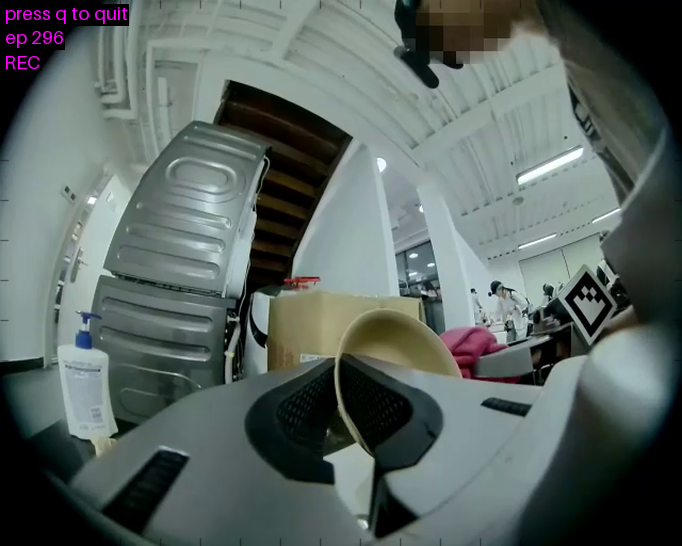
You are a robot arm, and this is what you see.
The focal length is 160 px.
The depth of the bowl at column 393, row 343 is 14.3 cm.
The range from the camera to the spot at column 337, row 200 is 161.5 cm.
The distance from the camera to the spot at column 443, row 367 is 12.4 cm.
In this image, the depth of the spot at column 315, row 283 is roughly 73.2 cm.
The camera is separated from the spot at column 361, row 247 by 118.9 cm.
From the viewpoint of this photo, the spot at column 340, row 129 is 128.7 cm away.
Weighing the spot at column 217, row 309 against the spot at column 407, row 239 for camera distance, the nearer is the spot at column 217, row 309.
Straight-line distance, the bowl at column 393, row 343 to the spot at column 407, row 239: 463.2 cm.
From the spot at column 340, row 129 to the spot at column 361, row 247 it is 124.7 cm.
